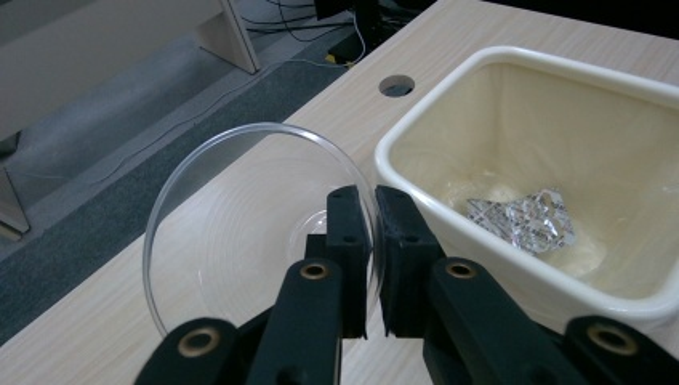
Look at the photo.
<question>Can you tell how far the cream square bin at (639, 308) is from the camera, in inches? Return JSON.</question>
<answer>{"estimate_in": 5.4}</answer>
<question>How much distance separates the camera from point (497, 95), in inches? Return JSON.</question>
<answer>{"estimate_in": 11.0}</answer>
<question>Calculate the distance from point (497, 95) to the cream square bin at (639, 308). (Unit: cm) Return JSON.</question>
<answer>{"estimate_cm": 18.9}</answer>
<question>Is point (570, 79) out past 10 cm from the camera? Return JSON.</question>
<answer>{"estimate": true}</answer>
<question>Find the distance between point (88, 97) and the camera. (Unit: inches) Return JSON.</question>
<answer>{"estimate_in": 73.8}</answer>
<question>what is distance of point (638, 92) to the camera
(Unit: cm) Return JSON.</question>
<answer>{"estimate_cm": 21.2}</answer>
